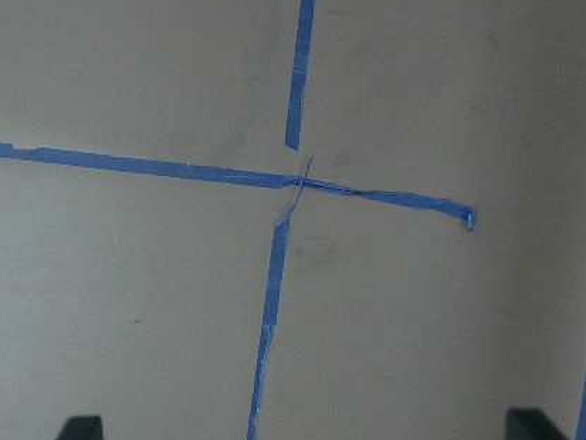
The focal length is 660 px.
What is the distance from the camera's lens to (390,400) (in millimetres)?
488

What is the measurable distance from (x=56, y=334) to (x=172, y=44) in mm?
219

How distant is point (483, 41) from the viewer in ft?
1.514

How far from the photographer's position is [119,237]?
1.494ft

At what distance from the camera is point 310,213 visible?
18.33 inches

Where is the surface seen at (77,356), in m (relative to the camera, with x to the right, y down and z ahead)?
(-0.153, 0.097, 0.463)

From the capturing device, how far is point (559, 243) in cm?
48.5

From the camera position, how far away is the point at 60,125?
0.442 meters

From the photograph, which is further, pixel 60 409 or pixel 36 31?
pixel 60 409

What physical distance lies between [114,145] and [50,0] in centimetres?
10.6

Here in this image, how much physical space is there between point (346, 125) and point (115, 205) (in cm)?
17.0

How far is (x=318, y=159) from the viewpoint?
0.461 m

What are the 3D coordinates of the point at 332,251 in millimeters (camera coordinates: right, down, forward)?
(28, 22, 471)

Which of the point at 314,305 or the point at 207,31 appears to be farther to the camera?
the point at 314,305

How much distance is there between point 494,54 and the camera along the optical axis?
0.463 meters

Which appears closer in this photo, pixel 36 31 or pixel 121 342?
pixel 36 31

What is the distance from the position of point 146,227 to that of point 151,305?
0.183 feet

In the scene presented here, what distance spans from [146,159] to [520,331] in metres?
0.294

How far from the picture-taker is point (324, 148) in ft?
1.512

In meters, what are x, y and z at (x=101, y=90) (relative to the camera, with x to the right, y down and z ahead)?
(-0.131, -0.089, 0.441)

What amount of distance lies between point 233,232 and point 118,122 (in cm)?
11.0
